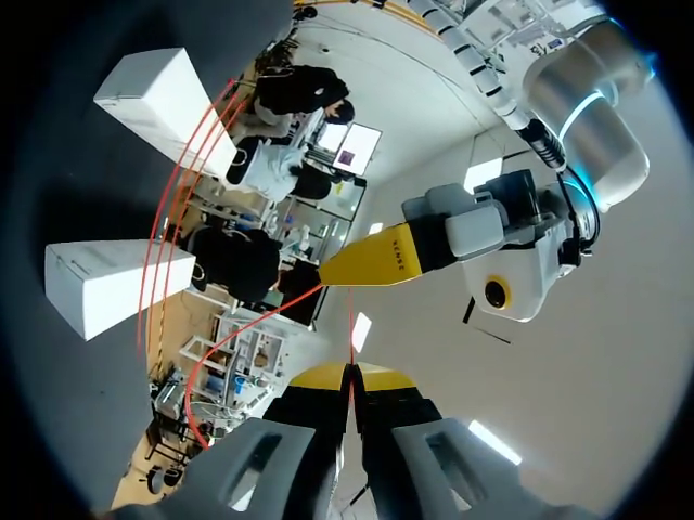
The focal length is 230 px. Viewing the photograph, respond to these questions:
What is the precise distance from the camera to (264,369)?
4295 mm

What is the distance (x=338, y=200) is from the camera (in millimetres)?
6014

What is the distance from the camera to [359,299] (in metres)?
4.493

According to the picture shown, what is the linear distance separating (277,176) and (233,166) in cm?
30.9

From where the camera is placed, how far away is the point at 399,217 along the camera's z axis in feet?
13.594

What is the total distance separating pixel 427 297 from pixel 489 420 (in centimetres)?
159.0

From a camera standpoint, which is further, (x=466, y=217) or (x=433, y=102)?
(x=433, y=102)

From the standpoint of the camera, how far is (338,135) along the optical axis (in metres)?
2.251

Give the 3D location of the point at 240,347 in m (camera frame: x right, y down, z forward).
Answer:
(-2.299, 1.686, 4.057)

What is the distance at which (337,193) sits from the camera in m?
6.006

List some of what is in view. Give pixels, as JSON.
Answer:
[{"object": "white block", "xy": [163, 98]}]

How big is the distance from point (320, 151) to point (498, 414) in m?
3.558

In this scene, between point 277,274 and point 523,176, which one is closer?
point 523,176

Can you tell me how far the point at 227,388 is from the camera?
7.448 feet

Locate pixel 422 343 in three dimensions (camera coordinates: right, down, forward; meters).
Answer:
(0.759, 0.864, 2.310)

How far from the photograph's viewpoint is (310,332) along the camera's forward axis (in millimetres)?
4977

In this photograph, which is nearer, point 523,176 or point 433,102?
point 523,176

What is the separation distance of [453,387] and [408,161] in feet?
12.877
